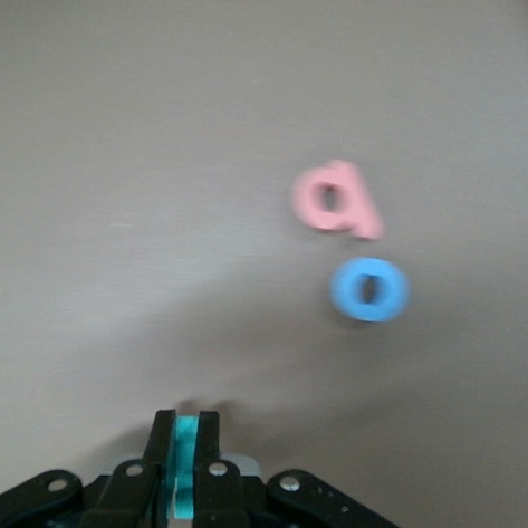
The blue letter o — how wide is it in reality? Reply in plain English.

For the blue letter o, the width is 3.2cm.

